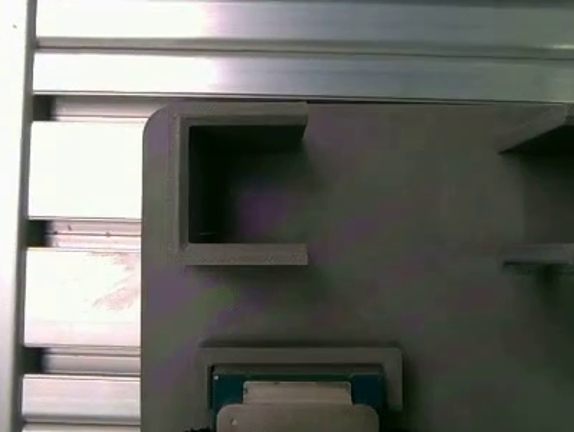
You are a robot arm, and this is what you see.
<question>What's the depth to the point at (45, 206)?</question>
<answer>It's 0.177 m away.</answer>
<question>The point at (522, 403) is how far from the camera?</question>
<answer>0.172 m from the camera.</answer>
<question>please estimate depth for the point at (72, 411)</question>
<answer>0.174 m from the camera.</answer>
